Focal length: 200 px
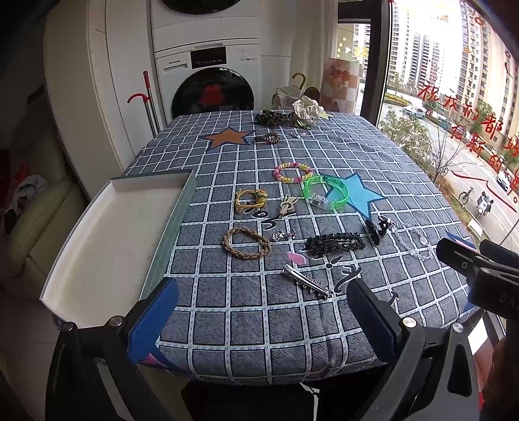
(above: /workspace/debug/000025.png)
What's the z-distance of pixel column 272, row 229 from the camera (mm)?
Approx. 274 mm
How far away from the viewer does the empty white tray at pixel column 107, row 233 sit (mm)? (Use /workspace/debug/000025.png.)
Approx. 266 mm
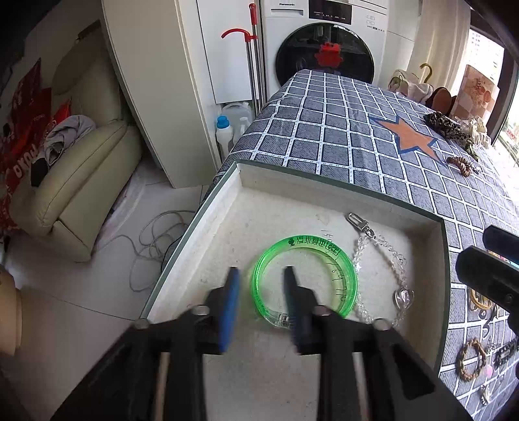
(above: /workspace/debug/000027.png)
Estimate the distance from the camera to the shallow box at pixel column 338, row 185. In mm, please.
Approx. 163 mm
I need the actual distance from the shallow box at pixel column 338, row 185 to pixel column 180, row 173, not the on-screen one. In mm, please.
Approx. 899 mm
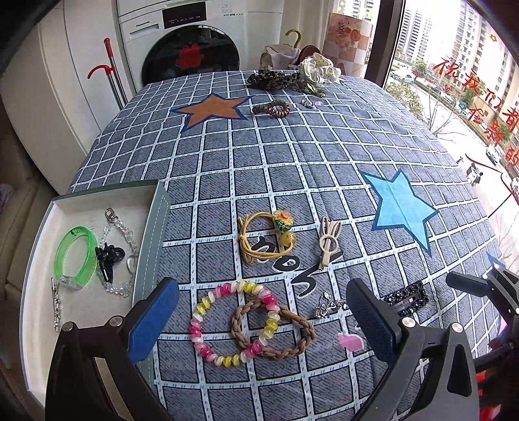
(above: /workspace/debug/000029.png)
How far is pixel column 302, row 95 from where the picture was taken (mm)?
Approx. 352 mm
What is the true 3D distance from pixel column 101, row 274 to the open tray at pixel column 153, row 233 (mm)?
Approx. 82 mm
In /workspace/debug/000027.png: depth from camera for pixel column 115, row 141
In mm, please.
Approx. 662 mm
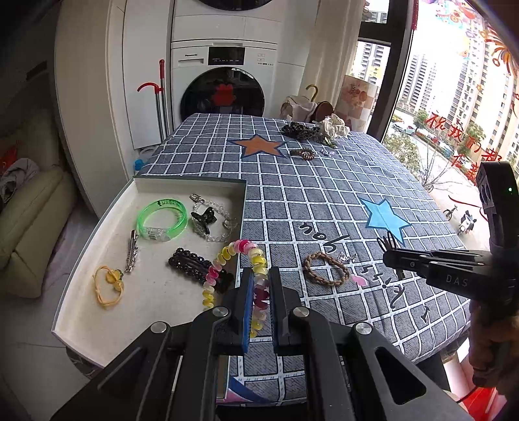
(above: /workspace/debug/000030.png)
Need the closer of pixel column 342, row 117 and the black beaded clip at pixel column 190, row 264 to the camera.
The black beaded clip at pixel column 190, row 264
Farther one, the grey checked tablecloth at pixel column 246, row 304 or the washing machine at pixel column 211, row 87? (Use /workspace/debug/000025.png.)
The washing machine
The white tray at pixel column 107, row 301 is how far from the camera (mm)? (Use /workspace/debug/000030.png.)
Approx. 175 mm
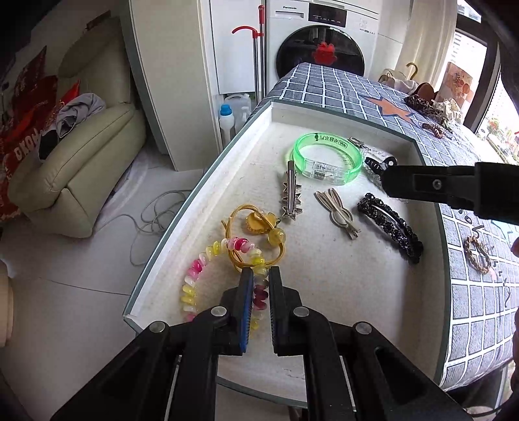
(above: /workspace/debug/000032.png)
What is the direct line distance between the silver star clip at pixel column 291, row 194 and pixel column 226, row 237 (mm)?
Approx. 67 mm
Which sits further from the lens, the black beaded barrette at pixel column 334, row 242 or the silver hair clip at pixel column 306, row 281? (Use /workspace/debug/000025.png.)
The black beaded barrette
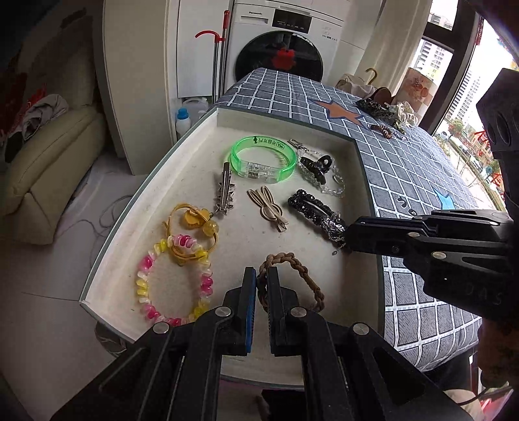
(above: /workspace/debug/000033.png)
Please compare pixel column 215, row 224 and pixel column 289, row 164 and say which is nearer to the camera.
Pixel column 215, row 224
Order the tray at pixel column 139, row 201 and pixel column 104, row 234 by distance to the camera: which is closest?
The tray at pixel column 139, row 201
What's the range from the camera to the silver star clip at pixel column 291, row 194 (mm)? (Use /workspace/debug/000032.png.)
Approx. 172 mm
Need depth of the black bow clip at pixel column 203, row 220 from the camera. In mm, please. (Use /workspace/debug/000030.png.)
Approx. 264 mm
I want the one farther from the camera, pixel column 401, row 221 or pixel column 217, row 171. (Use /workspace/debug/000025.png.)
Pixel column 217, row 171
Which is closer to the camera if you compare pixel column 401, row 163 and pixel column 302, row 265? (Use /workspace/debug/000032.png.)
Pixel column 302, row 265
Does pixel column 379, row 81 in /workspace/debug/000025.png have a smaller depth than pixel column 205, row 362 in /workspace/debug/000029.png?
No
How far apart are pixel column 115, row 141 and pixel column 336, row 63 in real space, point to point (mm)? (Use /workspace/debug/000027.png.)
Approx. 1060 mm
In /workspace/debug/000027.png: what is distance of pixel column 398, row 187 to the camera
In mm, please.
Approx. 196 mm
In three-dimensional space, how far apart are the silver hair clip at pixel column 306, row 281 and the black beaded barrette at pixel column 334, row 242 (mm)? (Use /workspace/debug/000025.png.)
Approx. 71 mm
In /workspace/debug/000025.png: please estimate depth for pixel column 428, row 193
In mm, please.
Approx. 333 mm
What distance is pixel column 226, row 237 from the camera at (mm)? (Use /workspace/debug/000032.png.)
Approx. 152 mm
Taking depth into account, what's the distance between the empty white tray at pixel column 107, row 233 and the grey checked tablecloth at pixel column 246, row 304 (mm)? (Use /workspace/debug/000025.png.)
Approx. 263 mm
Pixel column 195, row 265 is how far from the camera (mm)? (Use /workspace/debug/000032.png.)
Approx. 141 mm
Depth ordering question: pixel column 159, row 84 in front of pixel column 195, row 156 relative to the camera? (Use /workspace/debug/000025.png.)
No
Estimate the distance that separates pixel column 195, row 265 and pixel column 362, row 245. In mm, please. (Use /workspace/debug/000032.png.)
Approx. 134 mm
